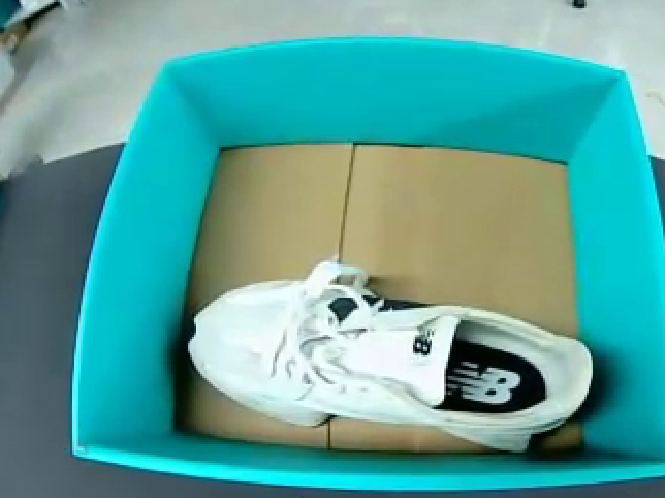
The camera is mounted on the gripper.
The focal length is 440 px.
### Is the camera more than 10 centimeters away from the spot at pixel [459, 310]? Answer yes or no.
Yes.

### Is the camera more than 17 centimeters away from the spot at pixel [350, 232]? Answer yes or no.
Yes.

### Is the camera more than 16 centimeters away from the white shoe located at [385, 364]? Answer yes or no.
Yes.

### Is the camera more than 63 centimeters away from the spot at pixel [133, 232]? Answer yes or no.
No.

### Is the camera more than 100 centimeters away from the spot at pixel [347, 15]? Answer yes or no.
Yes.

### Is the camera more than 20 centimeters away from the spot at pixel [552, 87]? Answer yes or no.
Yes.

